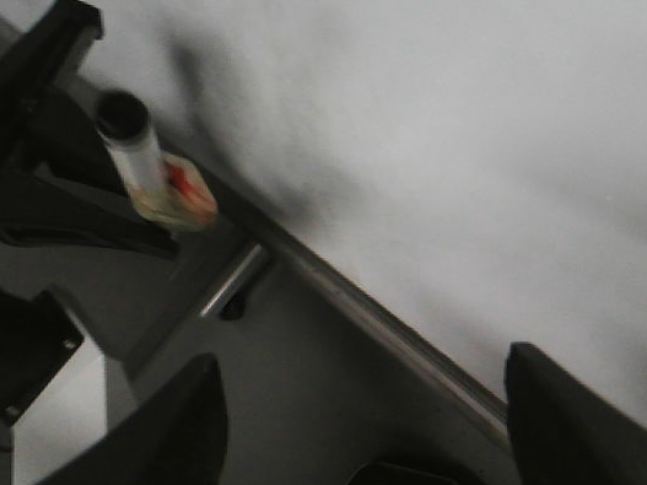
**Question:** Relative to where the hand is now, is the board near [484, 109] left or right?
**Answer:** Right

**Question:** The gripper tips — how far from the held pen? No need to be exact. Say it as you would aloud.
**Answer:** Sixteen centimetres

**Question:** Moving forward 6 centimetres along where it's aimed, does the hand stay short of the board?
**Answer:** Yes

